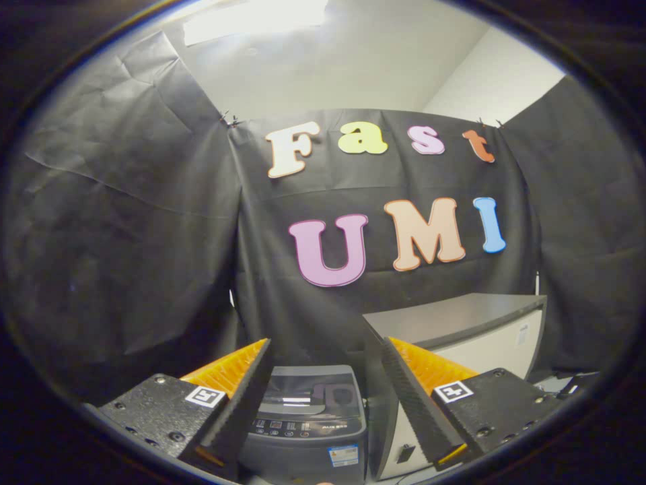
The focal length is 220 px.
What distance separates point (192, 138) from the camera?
60.2cm

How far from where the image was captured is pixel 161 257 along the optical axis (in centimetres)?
41.8

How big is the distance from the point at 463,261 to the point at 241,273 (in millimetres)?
771

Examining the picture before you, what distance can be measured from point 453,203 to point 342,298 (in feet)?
1.905

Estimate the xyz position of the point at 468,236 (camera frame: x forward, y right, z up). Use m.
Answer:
(0.712, 0.550, 0.031)

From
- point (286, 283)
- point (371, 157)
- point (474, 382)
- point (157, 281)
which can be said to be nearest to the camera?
point (474, 382)

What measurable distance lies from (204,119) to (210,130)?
0.245 ft

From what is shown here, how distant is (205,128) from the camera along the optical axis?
26.92 inches

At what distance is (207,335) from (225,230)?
38.0 centimetres

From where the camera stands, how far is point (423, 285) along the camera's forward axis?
0.660 metres

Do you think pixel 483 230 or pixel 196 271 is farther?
pixel 483 230

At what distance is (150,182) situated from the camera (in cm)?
40.7

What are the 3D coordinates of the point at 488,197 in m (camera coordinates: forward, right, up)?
(0.770, 0.741, 0.243)

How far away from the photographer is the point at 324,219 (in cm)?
70.6

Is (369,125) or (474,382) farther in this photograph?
(369,125)

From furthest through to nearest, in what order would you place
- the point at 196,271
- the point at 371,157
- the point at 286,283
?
the point at 371,157 → the point at 286,283 → the point at 196,271

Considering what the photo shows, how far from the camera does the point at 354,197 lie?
2.372 ft

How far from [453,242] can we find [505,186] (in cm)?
57.1

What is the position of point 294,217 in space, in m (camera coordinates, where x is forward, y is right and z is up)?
(0.706, -0.093, 0.094)

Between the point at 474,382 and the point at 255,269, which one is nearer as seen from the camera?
the point at 474,382

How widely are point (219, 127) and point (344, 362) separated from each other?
3.733 ft

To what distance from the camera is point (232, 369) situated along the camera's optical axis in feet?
0.300

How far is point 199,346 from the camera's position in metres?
0.477
